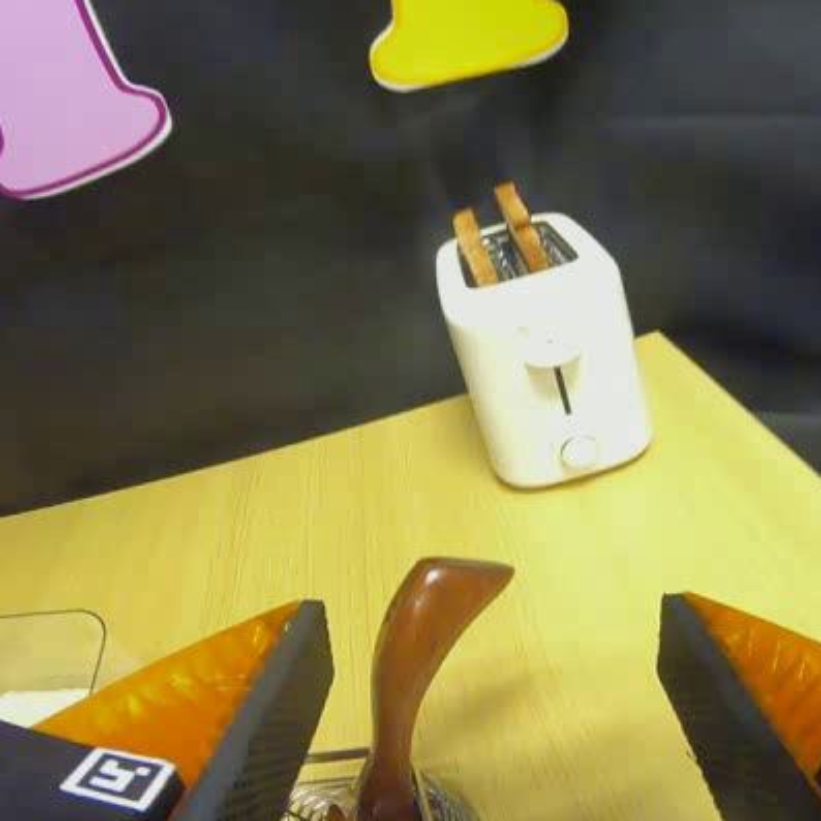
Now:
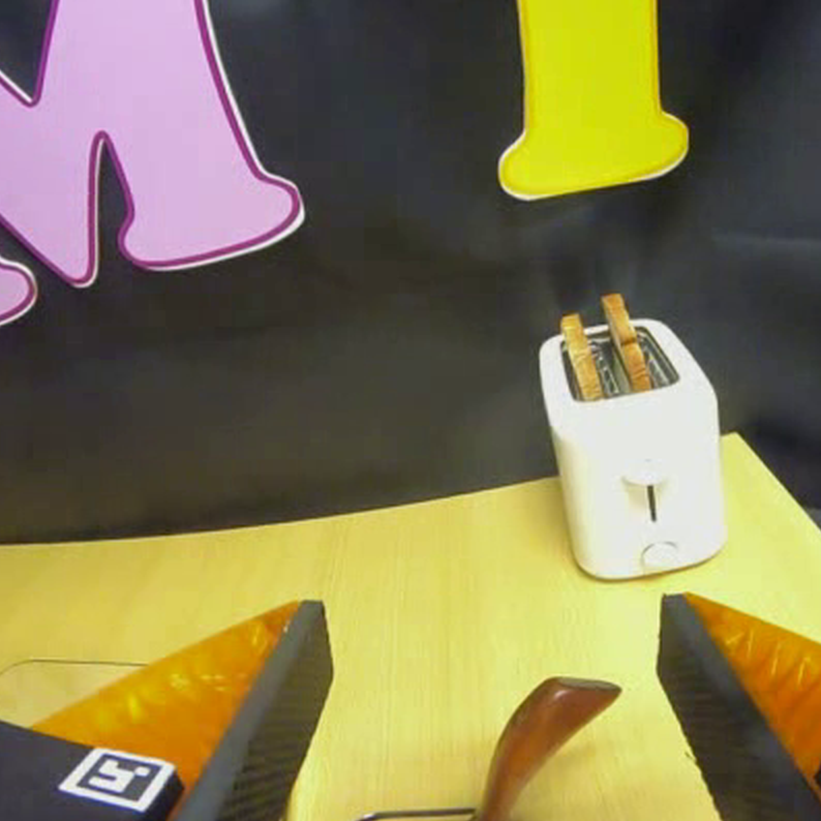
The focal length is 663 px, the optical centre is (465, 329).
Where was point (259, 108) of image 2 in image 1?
[122, 24]
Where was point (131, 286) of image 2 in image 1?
[6, 220]
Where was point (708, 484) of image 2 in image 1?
[626, 376]
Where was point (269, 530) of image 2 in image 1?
[183, 478]
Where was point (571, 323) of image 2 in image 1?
[465, 218]
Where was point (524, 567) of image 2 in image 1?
[444, 490]
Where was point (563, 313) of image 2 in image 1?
[456, 208]
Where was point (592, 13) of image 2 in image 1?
out of view
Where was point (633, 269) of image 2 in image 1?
[527, 161]
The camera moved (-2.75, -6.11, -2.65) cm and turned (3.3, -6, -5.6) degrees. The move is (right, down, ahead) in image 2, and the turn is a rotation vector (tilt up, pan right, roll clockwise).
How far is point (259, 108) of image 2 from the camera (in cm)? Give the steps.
In image 1: (122, 24)
Lens distortion: too large to triangulate
Depth ~ 44.4 cm
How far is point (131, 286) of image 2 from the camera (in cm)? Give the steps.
In image 1: (6, 220)
Lens distortion: too large to triangulate
Depth ~ 49.7 cm
